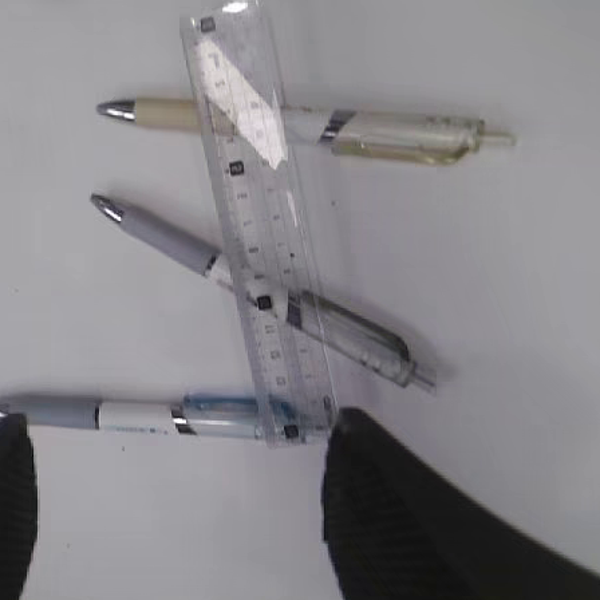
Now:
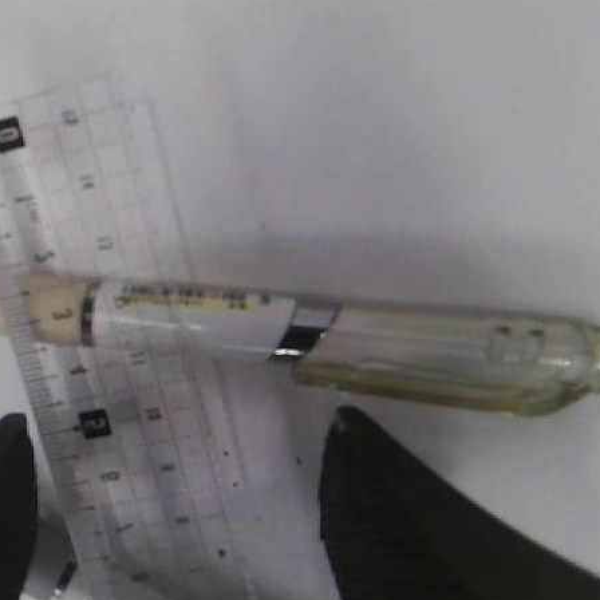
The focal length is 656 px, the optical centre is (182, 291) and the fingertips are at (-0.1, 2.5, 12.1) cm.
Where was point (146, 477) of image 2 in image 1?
[260, 196]
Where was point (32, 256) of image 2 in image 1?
[214, 84]
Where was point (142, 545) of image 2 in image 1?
[255, 232]
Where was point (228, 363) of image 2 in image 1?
[300, 144]
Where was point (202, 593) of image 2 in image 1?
[283, 258]
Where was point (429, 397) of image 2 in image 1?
[395, 155]
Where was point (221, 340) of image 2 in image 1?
[298, 129]
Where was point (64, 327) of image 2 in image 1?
[227, 120]
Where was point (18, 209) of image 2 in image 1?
[209, 60]
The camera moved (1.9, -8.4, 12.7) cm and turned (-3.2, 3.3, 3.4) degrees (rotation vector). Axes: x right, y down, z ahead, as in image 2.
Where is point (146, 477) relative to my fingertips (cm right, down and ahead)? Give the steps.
Same point in image 1: (260, 196)
Lens distortion: small
With the camera's turn undone = (260, 196) rotated by (3.2, -3.3, -3.4) degrees = (216, 155)
Shift in y = 155 - 477 = -322 px
Pixels from centre = 155 - 291 = -136 px
Depth = (focal length * move down - pixels from centre * move ahead) / shift = (656 * (-8.4) - (-136) * 12.7) / (-322) = (-5510.4 - (-1727.2)) / (-322) = -3783.2 / (-322) = 11.7 cm
Right of the camera = (x - centre x) * depth / focal length = (146 - 182) * 11.7 / 656 = -0.6 cm
Down from the camera = (y - centre y) * depth / focal length = (477 - 291) * 11.7 / 656 = 3.3 cm
From the fingertips = (right, down, depth) - fingertips = (-0.6, 3.3, 11.7) - (-0.1, 2.5, 12.1) = (-0.5, 0.8, -0.4) cm
If I closed now, would that point be between the fingertips? yes
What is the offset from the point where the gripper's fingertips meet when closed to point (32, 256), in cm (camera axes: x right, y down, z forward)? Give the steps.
Same point in image 1: (214, 84)
Lens distortion: small
With the camera's turn undone = (214, 84) rotated by (3.2, -3.3, -3.4) degrees = (163, 43)
Shift in y = 43 - 256 = -213 px
Pixels from centre = 43 - 291 = -248 px
Depth = (focal length * move down - pixels from centre * move ahead) / shift = (656 * (-8.4) - (-248) * 12.7) / (-213) = (-5510.4 - (-3149.6)) / (-213) = -2360.8 / (-213) = 11.1 cm
Right of the camera = (x - centre x) * depth / focal length = (32 - 182) * 11.1 / 656 = -2.5 cm
Down from the camera = (y - centre y) * depth / focal length = (256 - 291) * 11.1 / 656 = -0.6 cm
From the fingertips = (right, down, depth) - fingertips = (-2.5, -0.6, 11.1) - (-0.1, 2.5, 12.1) = (-2.4, -3.1, -1.0) cm
If I closed now, would that point be between the fingertips? no
